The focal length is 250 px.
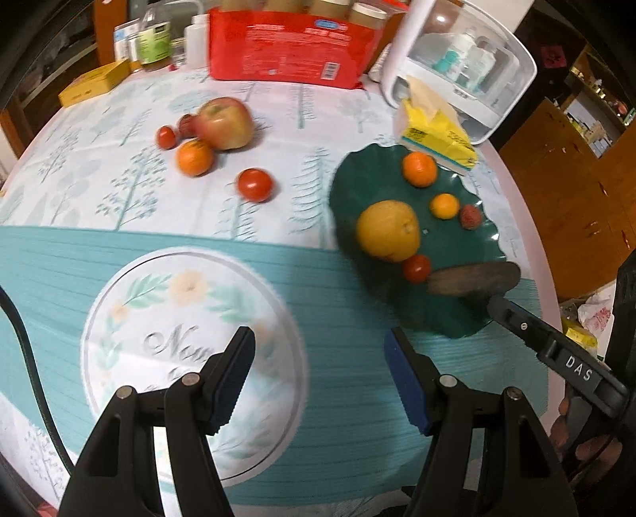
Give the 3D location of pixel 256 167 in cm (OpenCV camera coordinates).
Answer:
(-6.6, -11.2, 24.6)

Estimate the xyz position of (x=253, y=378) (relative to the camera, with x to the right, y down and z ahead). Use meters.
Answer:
(-0.048, 0.082, 0.168)

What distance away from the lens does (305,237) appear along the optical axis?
0.23 meters

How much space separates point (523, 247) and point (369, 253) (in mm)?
348

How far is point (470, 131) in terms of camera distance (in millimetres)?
385

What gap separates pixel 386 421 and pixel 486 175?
0.47 meters

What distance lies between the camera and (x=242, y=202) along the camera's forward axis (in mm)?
224

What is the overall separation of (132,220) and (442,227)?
34.4 centimetres

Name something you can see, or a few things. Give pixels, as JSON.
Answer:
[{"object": "cloth", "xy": [99, 198]}]

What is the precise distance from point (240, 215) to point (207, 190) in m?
0.05

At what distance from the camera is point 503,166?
17.22 inches

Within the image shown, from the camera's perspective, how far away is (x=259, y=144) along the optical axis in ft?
0.86

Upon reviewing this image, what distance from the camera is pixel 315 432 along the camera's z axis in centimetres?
16.0

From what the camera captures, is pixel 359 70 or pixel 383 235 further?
pixel 359 70

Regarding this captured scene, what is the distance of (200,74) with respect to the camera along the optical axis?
1.048 ft

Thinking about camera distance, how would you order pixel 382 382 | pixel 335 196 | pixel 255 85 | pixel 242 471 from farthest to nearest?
pixel 255 85 > pixel 335 196 > pixel 382 382 > pixel 242 471

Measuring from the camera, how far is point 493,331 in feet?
0.77

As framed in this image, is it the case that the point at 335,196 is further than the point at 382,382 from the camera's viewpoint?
Yes
